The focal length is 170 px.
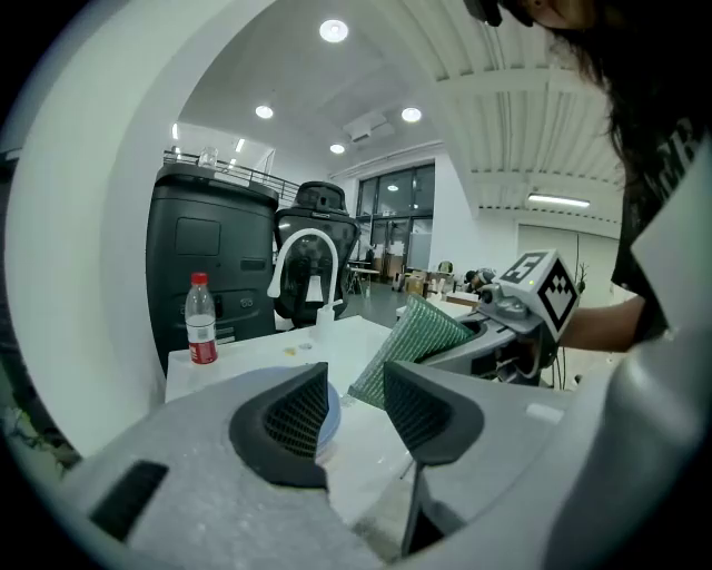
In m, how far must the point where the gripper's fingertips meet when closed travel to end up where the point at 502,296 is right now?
0.170

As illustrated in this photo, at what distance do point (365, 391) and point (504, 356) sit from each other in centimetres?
14.2

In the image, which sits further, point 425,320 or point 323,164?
point 323,164

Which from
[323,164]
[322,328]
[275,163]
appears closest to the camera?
[322,328]

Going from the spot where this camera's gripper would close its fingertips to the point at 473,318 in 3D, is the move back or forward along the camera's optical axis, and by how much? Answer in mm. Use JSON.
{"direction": "forward", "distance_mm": 71}

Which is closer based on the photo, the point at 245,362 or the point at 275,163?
the point at 245,362

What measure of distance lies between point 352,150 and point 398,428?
7645 millimetres

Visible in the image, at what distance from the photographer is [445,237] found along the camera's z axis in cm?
461.5

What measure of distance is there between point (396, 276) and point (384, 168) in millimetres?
4215

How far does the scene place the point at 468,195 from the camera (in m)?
2.986

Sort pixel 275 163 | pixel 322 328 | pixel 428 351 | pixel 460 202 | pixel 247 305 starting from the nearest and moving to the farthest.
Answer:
pixel 428 351 < pixel 322 328 < pixel 247 305 < pixel 460 202 < pixel 275 163

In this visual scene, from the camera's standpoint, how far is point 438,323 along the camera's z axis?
6.18 inches

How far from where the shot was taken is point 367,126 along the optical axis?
4.069 m

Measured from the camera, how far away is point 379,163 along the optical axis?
5740mm

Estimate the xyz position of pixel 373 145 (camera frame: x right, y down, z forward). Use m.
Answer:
(0.636, -5.045, 5.169)

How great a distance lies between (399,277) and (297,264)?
4513 mm

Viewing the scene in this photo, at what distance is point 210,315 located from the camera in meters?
0.286

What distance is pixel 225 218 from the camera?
1.666ft

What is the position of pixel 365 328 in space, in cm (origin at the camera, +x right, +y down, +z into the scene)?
(4.0, 19.6, 68.4)

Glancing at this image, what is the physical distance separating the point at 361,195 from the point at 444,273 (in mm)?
5062

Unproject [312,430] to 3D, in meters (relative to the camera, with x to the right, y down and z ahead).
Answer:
(-0.030, 0.101, 0.090)

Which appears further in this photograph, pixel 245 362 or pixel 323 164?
pixel 323 164

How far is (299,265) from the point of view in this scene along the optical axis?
40.11 inches

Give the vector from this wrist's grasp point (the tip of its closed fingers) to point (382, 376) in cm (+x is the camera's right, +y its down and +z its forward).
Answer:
(1.8, 4.0, 4.1)

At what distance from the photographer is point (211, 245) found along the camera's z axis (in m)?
0.486

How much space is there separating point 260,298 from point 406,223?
6058 mm

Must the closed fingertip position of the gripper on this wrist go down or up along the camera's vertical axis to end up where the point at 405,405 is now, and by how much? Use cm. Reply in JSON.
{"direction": "down", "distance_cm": 1.9}
